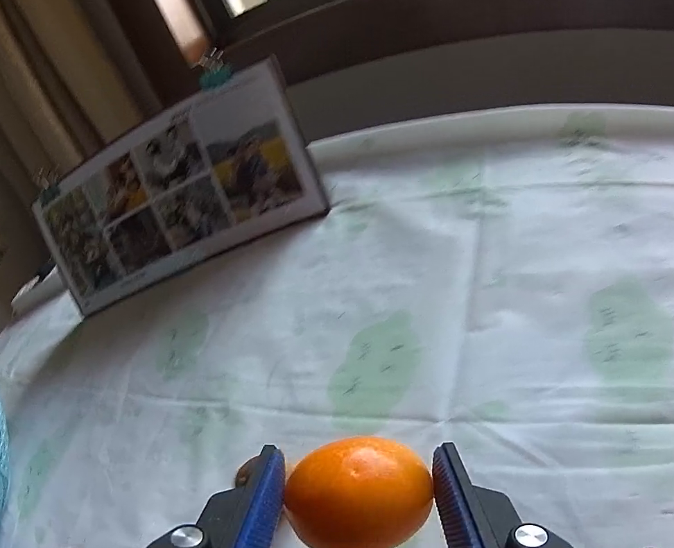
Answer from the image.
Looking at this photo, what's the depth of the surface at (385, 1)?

22.0 inches

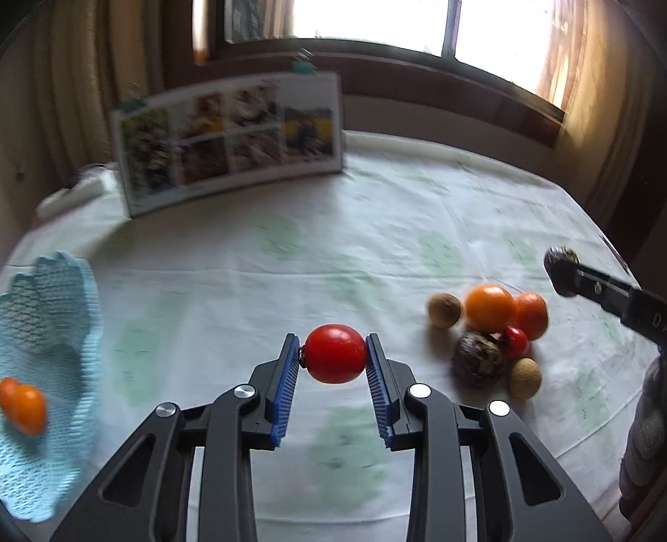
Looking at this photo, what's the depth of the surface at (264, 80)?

9.7 inches

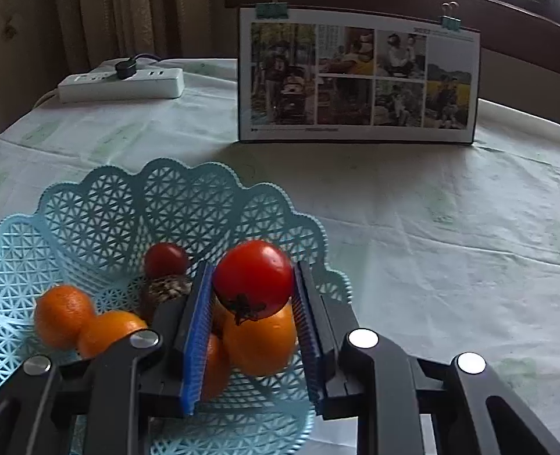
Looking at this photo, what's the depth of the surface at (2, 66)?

20.9 inches

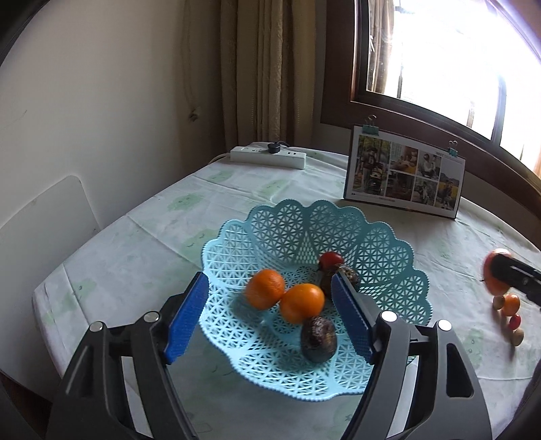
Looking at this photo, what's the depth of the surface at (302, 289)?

6.9 inches

